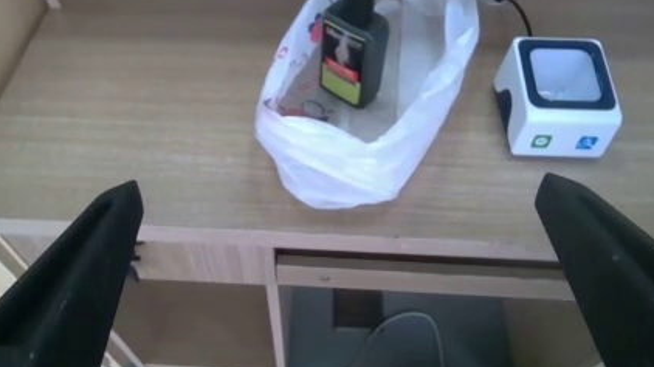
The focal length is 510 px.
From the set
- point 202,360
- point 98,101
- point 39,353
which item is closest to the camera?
point 39,353

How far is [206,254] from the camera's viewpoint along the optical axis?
1.761ft

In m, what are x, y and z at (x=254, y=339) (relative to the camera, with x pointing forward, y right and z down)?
(1.003, -0.144, 0.313)

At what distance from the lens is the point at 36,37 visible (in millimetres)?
623

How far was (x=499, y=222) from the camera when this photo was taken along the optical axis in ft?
1.644

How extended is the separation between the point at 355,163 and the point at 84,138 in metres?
0.295

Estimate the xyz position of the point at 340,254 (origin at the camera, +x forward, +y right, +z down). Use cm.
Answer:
(56.5, 1.4, 7.9)

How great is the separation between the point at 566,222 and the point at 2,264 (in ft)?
2.289

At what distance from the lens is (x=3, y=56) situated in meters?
0.588

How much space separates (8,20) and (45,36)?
0.143ft

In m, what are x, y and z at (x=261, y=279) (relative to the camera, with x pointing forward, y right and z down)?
(0.590, -0.077, 0.112)

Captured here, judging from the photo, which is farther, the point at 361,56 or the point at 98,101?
the point at 98,101

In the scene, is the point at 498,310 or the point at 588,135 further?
the point at 498,310

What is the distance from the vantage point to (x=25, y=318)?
0.277 feet

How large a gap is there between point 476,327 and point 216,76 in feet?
2.848

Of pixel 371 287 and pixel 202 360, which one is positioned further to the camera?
pixel 202 360

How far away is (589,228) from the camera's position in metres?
0.110

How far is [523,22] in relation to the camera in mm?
691

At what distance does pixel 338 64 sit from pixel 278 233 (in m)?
0.193

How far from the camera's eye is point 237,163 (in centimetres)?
52.2

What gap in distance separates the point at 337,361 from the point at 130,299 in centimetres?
46.2

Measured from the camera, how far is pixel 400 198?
509 millimetres

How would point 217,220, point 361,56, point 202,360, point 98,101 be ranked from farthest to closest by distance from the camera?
point 202,360 → point 98,101 → point 361,56 → point 217,220
